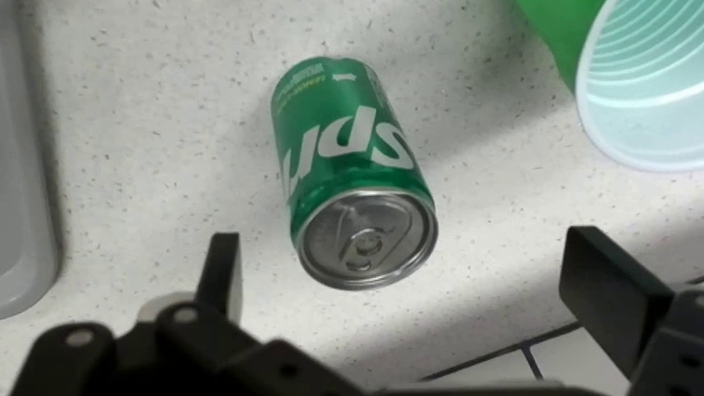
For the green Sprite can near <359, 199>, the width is 0.052 metres.
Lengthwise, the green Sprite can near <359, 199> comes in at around 0.105 metres.
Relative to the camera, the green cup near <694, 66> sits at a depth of 0.219 metres.
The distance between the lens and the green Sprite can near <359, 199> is 0.212 metres.
